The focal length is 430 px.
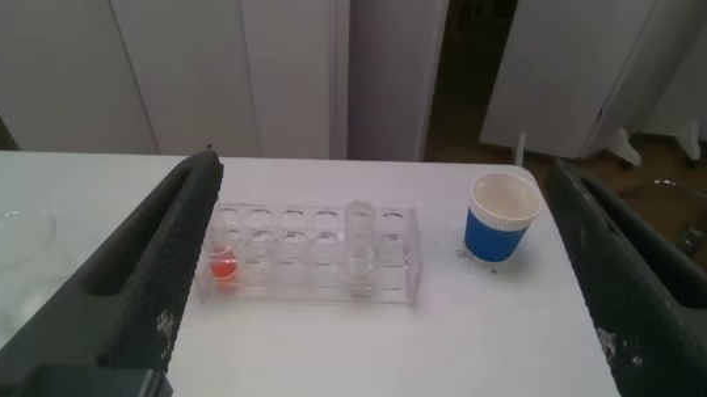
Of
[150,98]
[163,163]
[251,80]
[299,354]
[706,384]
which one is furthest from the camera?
[150,98]

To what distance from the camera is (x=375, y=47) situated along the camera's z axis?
48.77 inches

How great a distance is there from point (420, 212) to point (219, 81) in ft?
3.551

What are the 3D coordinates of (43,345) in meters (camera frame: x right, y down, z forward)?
(-0.049, 0.023, 0.067)

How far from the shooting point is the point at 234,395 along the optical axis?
397mm

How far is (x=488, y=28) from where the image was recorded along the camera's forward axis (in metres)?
2.663

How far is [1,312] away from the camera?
1.477 feet

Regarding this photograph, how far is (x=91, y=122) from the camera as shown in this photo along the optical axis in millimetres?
1423

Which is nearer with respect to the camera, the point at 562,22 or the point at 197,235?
the point at 197,235

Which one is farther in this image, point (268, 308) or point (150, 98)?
point (150, 98)

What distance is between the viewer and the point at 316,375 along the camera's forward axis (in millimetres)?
412

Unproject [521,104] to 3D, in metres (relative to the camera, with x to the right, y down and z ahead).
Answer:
(0.649, -0.366, 1.646)

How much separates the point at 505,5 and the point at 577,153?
130.1 centimetres

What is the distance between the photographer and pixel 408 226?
45.9 cm

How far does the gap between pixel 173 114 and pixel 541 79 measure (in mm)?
1348

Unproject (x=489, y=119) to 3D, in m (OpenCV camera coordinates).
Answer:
(0.549, -0.318, 1.716)

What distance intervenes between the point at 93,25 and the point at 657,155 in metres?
2.211

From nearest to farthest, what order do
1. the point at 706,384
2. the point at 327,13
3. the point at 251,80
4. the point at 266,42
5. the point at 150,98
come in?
1. the point at 706,384
2. the point at 327,13
3. the point at 266,42
4. the point at 251,80
5. the point at 150,98

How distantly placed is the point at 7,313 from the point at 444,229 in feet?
1.659

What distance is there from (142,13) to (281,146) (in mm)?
586

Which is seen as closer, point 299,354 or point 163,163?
point 299,354

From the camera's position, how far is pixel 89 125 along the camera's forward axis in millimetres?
1426

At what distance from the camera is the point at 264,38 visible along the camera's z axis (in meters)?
1.219
